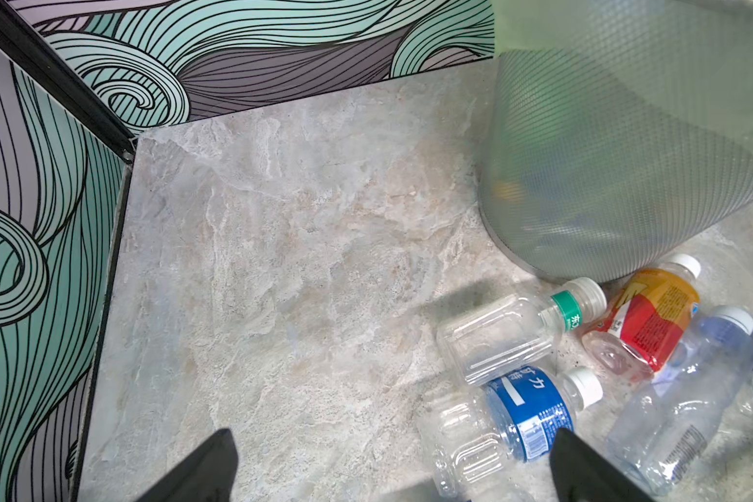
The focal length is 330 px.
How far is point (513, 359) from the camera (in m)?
0.33
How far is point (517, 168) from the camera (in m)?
0.30
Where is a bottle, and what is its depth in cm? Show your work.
Location: (489, 341)
Endpoints: (445, 360), (604, 294)
Size in the image = √((604 − 445)² + (360 − 294)²) = 172 px
Physical size ≈ 16.5 cm
Depth = focal length × physical size ÷ size in the image = 330 × 16.5 ÷ 172 = 31.7 cm
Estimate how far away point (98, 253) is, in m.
0.44
